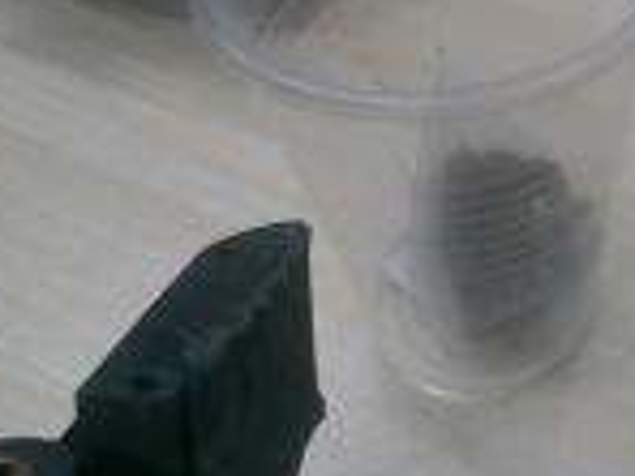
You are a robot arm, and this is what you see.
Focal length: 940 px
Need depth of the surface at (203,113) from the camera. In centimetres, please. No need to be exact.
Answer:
26 centimetres, roughly.
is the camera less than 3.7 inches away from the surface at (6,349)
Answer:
no
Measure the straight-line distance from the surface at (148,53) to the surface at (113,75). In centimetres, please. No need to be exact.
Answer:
Roughly 1 centimetre.
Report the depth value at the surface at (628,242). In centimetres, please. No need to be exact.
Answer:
Looks like 21 centimetres.
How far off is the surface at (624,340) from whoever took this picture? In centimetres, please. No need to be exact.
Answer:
Its depth is about 19 centimetres.
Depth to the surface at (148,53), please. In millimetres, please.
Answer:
278 millimetres.
